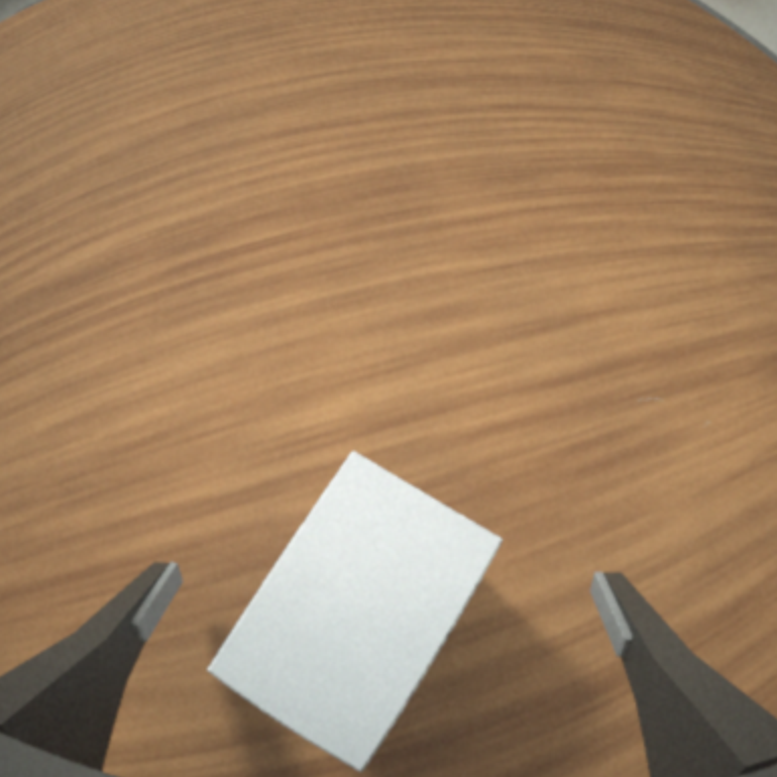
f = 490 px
In this image, is the block less than 1.4 centimetres from the tips of the fingers? no
In this image, is the spot at pixel 259,122 less than 11 centimetres from the tips of the fingers? no
In this image, is the spot at pixel 170,49 less than 80 centimetres from the tips of the fingers? yes
